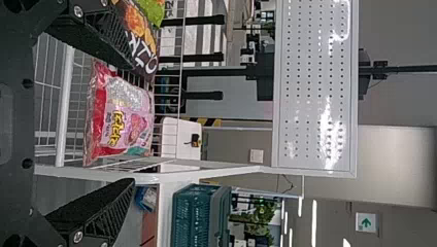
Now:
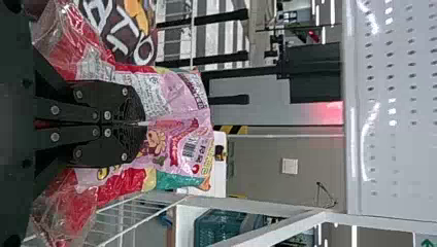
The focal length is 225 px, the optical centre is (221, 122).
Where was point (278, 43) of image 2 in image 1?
[254, 42]
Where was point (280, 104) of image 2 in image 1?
[249, 101]
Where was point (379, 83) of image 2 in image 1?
[292, 92]
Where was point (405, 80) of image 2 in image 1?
[305, 91]
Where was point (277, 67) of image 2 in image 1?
[246, 69]
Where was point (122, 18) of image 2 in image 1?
[143, 47]
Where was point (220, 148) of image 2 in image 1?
[195, 136]
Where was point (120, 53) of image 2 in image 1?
[139, 66]
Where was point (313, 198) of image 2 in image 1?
[275, 183]
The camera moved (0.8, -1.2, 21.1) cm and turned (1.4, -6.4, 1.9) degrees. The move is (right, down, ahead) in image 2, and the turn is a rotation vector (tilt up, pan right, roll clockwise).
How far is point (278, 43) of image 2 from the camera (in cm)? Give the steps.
Same point in image 1: (254, 42)
Lens distortion: small
With the camera's turn undone = (254, 42) rotated by (-1.4, 6.4, -1.9) degrees = (277, 45)
Parallax in y = 45 - 43 = 2 px, too small to triangulate
Depth ≈ 813.5 cm
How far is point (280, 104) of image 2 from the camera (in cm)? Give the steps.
Same point in image 1: (249, 101)
Lens distortion: small
With the camera's turn undone = (249, 101) rotated by (-1.4, 6.4, -1.9) degrees = (274, 105)
Parallax in x = 274 - 280 = -6 px, too small to triangulate
Depth ≈ 195.6 cm
